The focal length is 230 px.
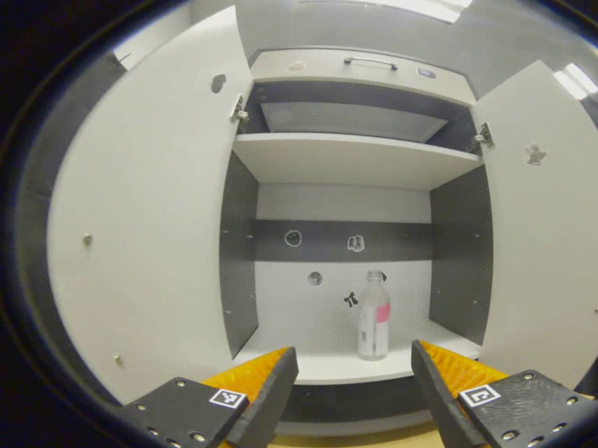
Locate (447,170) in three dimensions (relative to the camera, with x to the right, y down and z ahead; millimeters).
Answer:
(337, -149, 429)

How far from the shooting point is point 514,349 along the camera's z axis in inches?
7.26

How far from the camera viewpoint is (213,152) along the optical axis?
296 millimetres

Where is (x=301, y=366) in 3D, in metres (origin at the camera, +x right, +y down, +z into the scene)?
(-0.011, 0.309, 0.354)

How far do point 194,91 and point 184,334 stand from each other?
1.025ft

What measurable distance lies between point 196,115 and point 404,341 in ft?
2.056

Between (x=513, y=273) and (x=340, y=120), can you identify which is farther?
(x=340, y=120)

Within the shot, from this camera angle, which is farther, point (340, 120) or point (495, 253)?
point (340, 120)

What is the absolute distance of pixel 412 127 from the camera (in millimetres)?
534

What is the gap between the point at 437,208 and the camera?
0.554 metres

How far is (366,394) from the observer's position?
413mm

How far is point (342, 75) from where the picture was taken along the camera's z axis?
1.243 ft

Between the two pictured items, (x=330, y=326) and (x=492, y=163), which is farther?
(x=330, y=326)

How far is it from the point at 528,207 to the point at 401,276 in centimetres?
42.9

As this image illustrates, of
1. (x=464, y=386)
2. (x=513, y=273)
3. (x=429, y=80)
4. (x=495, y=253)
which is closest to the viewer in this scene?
(x=464, y=386)

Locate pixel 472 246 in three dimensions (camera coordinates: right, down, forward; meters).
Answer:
(0.376, 0.052, 0.386)

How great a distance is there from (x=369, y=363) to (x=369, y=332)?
0.078 m

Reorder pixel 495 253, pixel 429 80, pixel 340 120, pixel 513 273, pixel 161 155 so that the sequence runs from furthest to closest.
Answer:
pixel 340 120, pixel 429 80, pixel 495 253, pixel 513 273, pixel 161 155

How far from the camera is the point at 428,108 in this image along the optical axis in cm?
42.0

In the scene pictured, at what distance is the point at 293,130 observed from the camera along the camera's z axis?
631mm

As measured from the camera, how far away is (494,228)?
1.012 feet

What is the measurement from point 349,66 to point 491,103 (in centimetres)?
32.4

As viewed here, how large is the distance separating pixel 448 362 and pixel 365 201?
561mm
